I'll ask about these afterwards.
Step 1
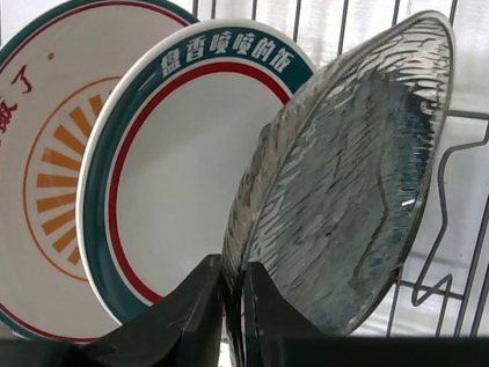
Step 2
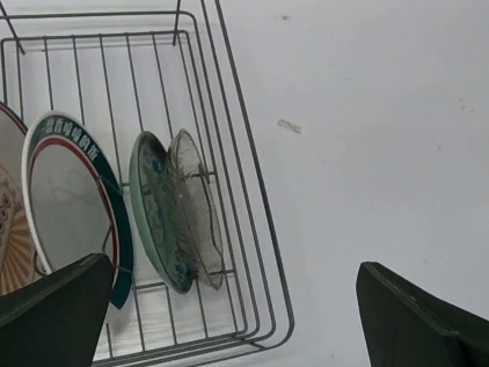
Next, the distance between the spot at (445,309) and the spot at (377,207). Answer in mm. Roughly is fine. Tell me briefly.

Close to 467 mm.

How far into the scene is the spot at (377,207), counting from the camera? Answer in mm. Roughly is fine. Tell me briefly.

547 mm.

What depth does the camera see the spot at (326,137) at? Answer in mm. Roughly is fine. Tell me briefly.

Close to 571 mm.

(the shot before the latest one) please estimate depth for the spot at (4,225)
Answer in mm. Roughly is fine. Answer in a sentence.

Its depth is about 216 mm.

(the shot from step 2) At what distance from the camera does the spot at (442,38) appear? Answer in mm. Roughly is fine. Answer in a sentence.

It's roughly 676 mm from the lens.

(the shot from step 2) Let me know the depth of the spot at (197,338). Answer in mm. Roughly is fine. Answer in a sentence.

The camera is 449 mm from the spot at (197,338).

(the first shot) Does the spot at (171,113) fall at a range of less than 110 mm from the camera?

No

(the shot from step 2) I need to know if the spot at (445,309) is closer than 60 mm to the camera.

No

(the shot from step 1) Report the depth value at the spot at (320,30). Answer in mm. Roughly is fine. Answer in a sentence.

I'd estimate 308 mm.

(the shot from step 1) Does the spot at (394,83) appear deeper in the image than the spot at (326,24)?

No

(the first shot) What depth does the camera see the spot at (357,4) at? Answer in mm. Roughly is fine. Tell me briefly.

Close to 296 mm.

